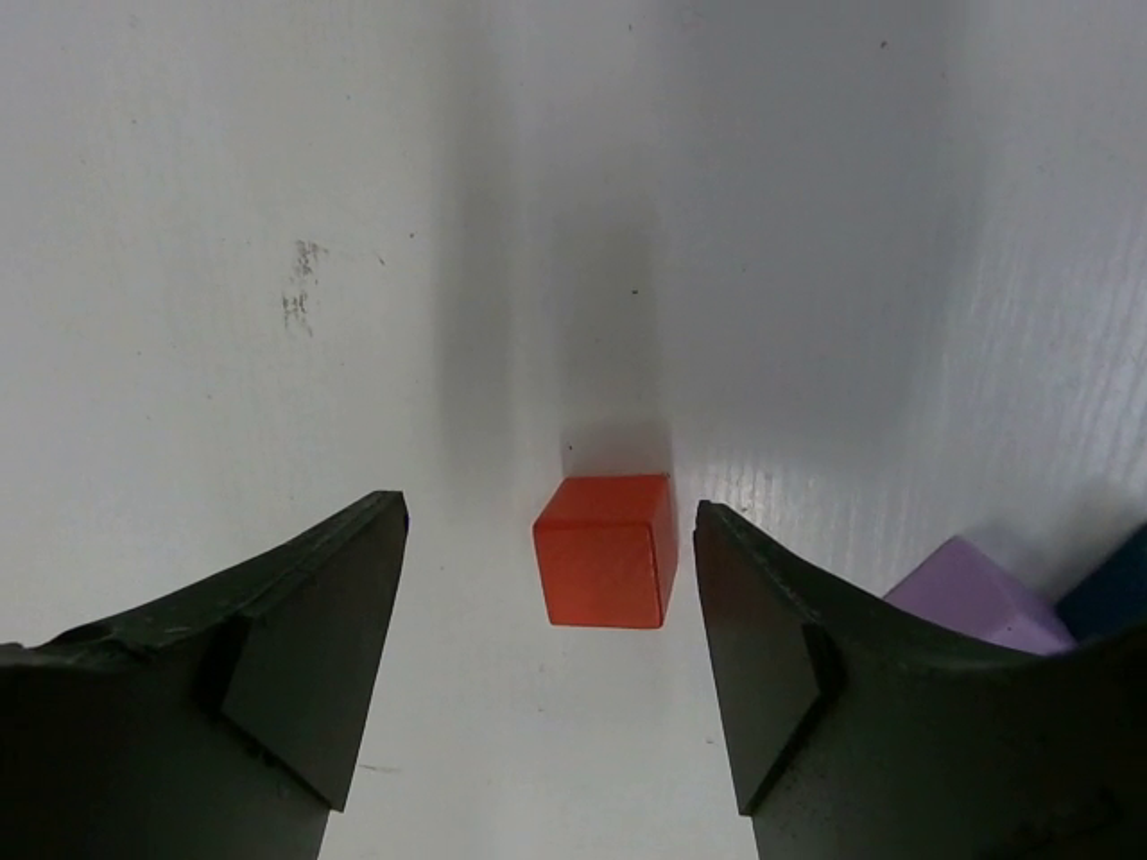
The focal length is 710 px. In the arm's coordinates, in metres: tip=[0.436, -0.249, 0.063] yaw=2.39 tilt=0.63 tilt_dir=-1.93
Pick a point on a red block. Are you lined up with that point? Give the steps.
Red block: pixel (606, 529)
Going straight down, the gripper lands at: (598, 449)
Error right in the picture ≈ 0.010 m
Error up in the picture ≈ -0.009 m
Picture right, in the arm's axes = (cos(yaw), sin(yaw)) = (cos(2.39), sin(2.39)) = (-0.731, 0.683)
Picture up, in the arm's axes = (-sin(yaw), cos(yaw)) = (-0.683, -0.731)
Move = error right × picture right + error up × picture up = 0.010 × (-0.731, 0.683) + (-0.009) × (-0.683, -0.731) = (-0.001, 0.013) m
Goal = tip + move = (0.436, -0.249) + (-0.001, 0.013) = (0.435, -0.236) m
Distance to move = √((-0.001)² + 0.013²) = 0.013 m
Lined up (within 0.02 m)? 0.013 < 0.02, so yes
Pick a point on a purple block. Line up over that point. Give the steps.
Purple block: pixel (961, 592)
Going straight down, the gripper lands at: (598, 449)
Error right in the picture ≈ 0.091 m
Error up in the picture ≈ -0.024 m
Picture right, in the arm's axes = (cos(yaw), sin(yaw)) = (cos(2.39), sin(2.39)) = (-0.731, 0.683)
Picture up, in the arm's axes = (-sin(yaw), cos(yaw)) = (-0.683, -0.731)
Move = error right × picture right + error up × picture up = 0.091 × (-0.731, 0.683) + (-0.024) × (-0.683, -0.731) = (-0.050, 0.080) m
Goal = tip + move = (0.436, -0.249) + (-0.050, 0.080) = (0.386, -0.169) m
Distance to move = √((-0.050)² + 0.080²) = 0.094 m
Already lined up (within 0.02 m)? 0.094 ≥ 0.02, so no
